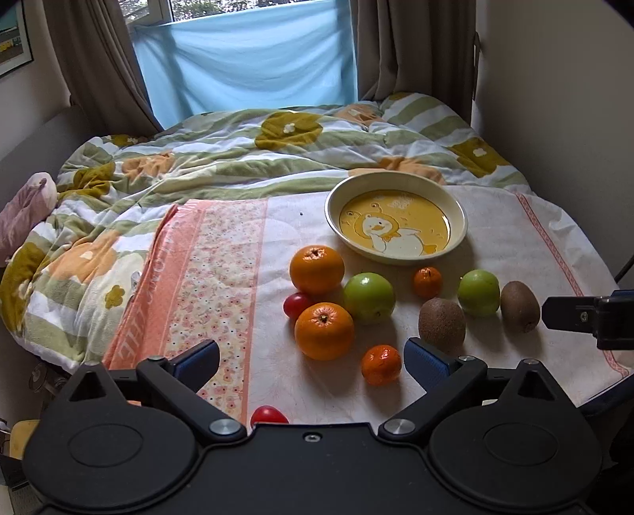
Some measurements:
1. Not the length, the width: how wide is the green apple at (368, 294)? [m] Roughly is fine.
~0.05 metres
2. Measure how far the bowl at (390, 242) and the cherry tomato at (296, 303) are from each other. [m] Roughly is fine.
~0.16 metres
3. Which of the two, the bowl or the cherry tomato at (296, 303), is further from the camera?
the bowl
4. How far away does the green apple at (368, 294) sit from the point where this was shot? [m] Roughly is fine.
~0.29 metres
